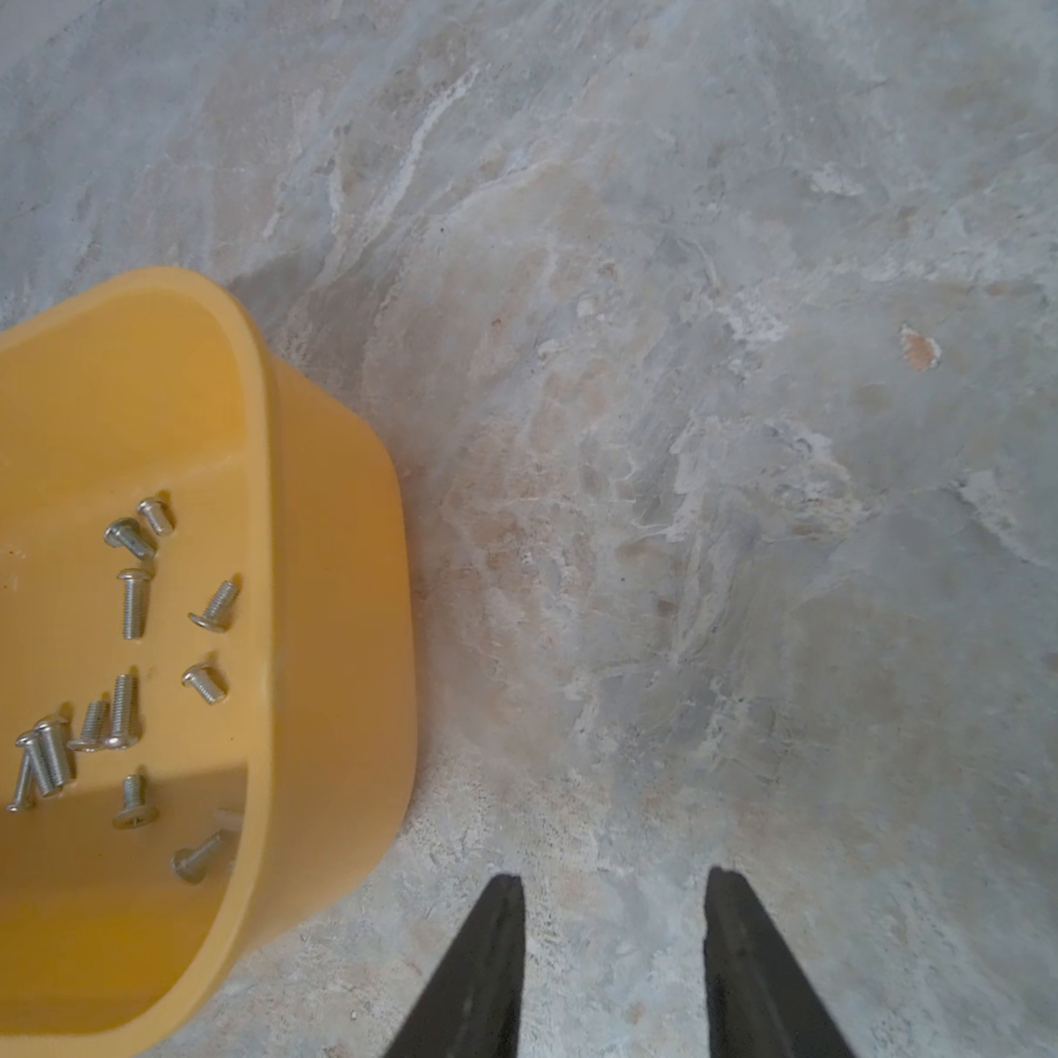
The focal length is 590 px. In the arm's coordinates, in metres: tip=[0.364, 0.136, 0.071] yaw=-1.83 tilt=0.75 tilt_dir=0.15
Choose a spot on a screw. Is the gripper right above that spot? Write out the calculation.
Screw: pixel (212, 619)
Where the gripper would land: (698, 826)
Gap right in the image ≈ -0.165 m
Gap up in the image ≈ 0.053 m
Image right, in the arm's axes = (cos(yaw), sin(yaw)) = (cos(-1.83), sin(-1.83)) = (-0.256, -0.967)
Image up, in the arm's axes = (-sin(yaw), cos(yaw)) = (0.967, -0.256)
Move = gap right × image right + gap up × image up = -0.165 × (-0.256, -0.967) + 0.053 × (0.967, -0.256) = (0.093, 0.146) m
Target = tip + move = (0.364, 0.136) + (0.093, 0.146) = (0.457, 0.282) m
Length of the move = √(0.093² + 0.146²) = 0.173 m
Lined up (within 0.02 m)? 0.173 ≥ 0.02, so no
